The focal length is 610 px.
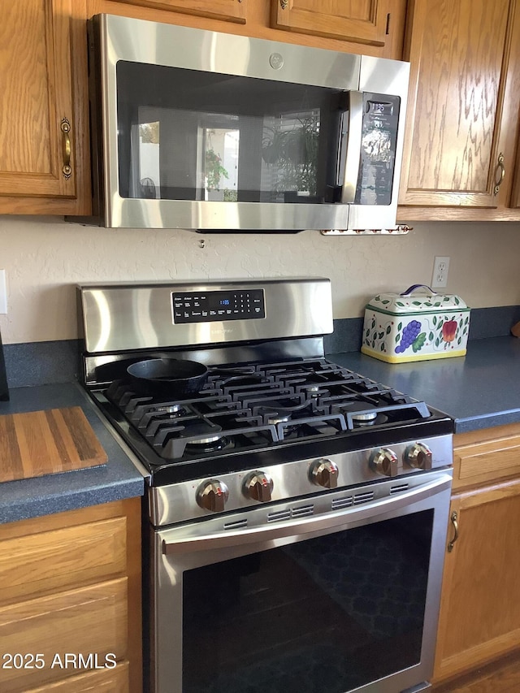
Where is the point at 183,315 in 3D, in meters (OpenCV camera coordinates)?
(-0.21, -0.08, 1.64)

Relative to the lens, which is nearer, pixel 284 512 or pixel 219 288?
pixel 284 512

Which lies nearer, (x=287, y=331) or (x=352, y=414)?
(x=352, y=414)

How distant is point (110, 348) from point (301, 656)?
0.85 m

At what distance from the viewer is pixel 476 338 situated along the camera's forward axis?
226cm

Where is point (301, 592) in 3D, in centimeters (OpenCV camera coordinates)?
(9, 52, 128)

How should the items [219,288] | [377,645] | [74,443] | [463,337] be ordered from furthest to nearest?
[463,337] → [219,288] → [377,645] → [74,443]

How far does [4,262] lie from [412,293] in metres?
1.24

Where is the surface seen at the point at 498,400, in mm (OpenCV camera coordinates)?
(616, 138, 1573)

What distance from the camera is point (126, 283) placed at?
1.58m

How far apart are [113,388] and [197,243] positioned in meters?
0.49

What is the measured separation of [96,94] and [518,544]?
5.06 feet

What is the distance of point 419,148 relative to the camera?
1.61 m

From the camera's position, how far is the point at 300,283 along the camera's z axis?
180 cm

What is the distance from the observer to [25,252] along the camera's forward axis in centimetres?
151

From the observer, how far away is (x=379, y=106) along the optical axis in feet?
4.73

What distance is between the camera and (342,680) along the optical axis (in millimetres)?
1396

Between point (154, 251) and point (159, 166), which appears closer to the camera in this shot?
point (159, 166)

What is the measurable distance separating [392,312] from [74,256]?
94 cm

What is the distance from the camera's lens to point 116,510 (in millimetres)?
1104

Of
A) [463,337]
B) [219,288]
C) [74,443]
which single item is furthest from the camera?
[463,337]

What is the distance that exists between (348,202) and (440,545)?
855 mm

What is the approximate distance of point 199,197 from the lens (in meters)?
1.30
